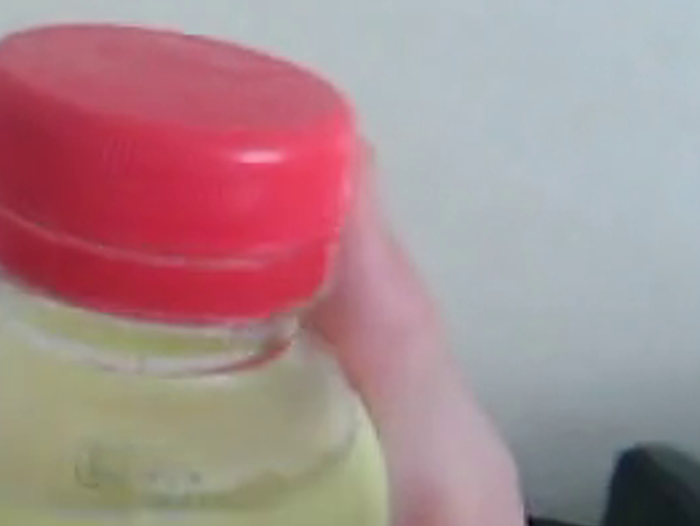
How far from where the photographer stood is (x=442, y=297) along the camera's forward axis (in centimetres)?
29.3

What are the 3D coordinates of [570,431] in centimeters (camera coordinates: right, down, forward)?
(4.8, 3.7, 30.4)

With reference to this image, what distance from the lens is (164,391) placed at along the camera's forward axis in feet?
0.395

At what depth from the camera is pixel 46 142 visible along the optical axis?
10.4 centimetres

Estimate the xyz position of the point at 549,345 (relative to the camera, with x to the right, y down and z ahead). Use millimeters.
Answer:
(43, 18, 299)

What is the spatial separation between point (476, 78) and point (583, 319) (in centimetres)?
5.8

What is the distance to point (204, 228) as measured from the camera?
10.6 centimetres

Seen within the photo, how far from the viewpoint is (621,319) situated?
30.1 centimetres

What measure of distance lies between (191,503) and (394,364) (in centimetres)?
4.9

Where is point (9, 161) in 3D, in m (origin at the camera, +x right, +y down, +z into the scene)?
(-0.028, -0.008, 0.107)

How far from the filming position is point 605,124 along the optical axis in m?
0.292

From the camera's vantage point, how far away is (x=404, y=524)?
0.163 meters

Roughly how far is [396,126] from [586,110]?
41 millimetres

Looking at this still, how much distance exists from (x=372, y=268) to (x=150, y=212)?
2.40 inches

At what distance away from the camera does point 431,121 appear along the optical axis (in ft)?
0.933

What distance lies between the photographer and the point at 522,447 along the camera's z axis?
30.2 cm

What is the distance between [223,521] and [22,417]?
20 mm
